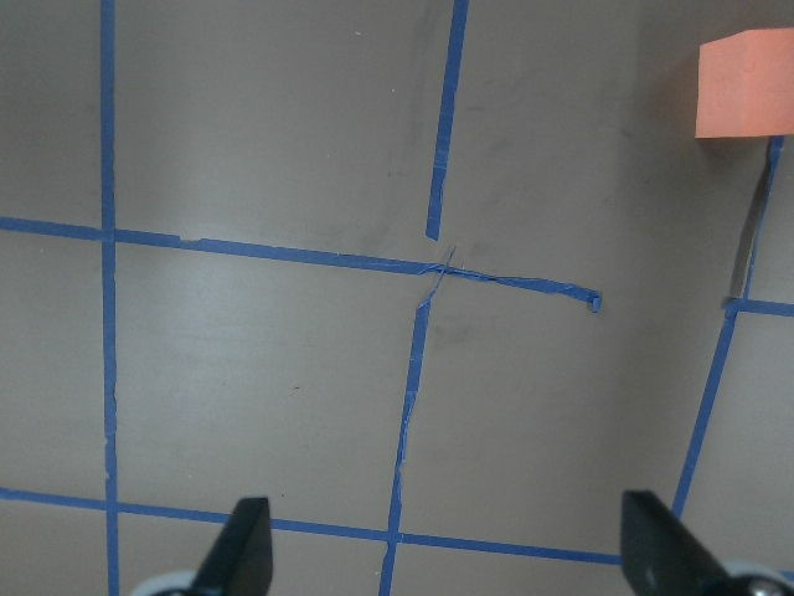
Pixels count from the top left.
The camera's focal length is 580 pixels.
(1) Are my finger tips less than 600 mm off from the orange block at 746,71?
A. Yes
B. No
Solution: A.
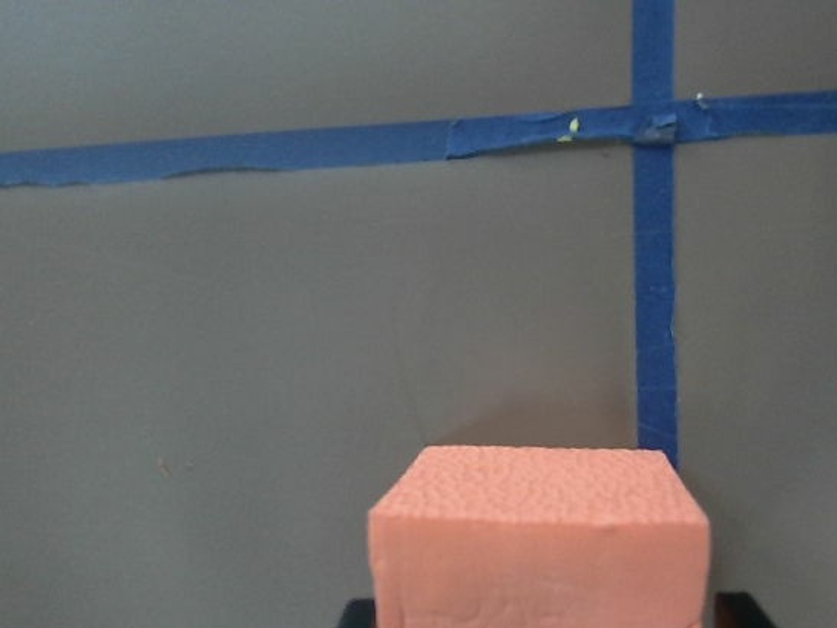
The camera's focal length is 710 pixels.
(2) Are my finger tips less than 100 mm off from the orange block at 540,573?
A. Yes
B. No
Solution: A.
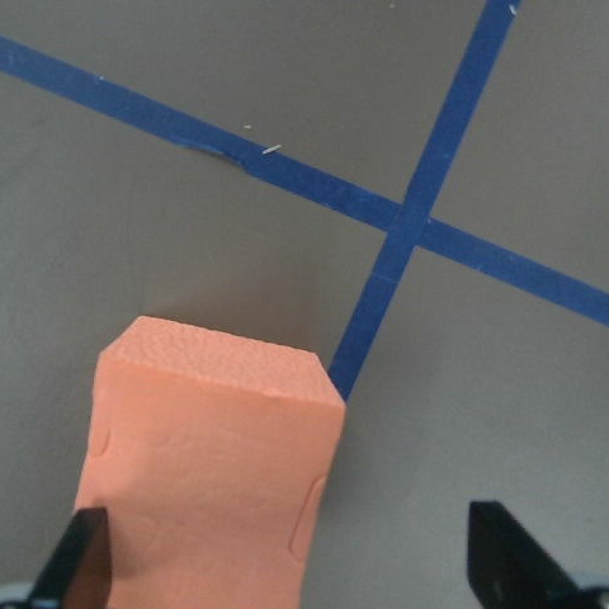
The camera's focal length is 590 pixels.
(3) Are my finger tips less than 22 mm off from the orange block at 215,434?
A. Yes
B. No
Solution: B.
